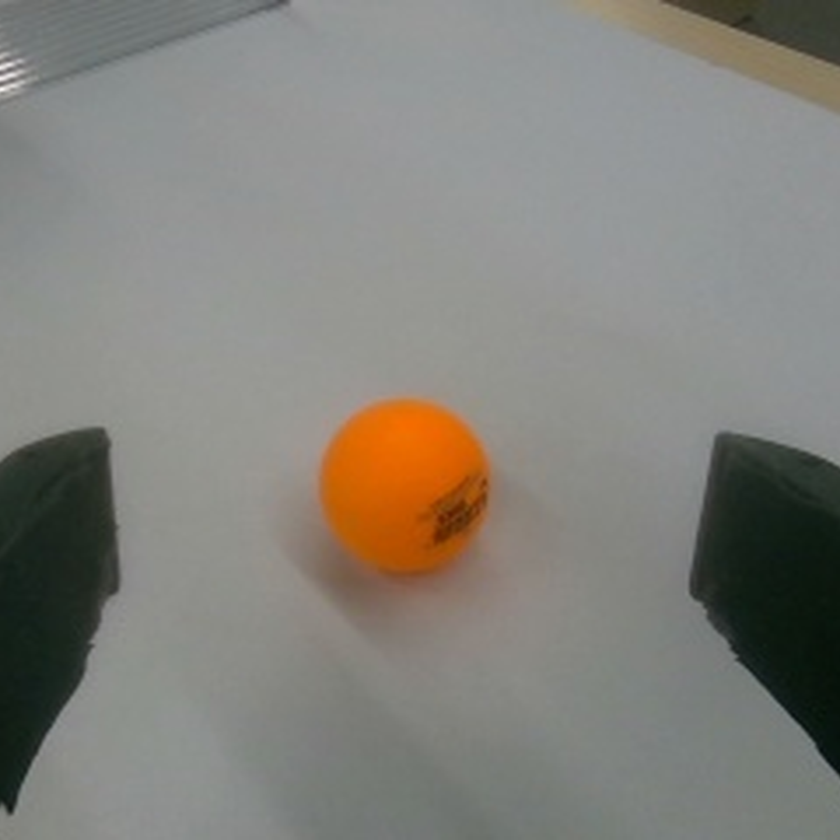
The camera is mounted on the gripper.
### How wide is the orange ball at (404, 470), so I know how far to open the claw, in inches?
1.5

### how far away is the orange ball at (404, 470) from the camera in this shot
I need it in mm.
164

